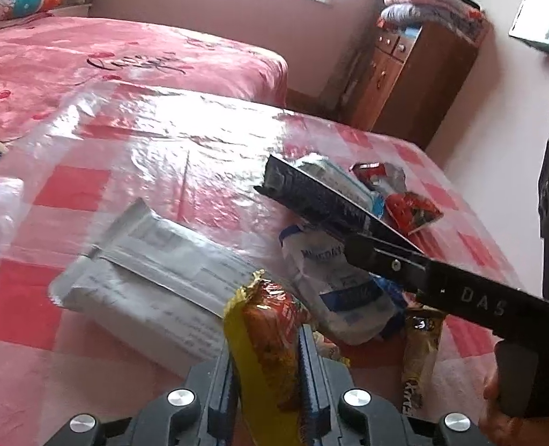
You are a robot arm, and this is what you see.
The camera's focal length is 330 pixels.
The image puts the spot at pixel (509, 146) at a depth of 91 cm.
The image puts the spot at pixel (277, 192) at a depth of 23 cm.
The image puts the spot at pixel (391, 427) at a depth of 6 cm.
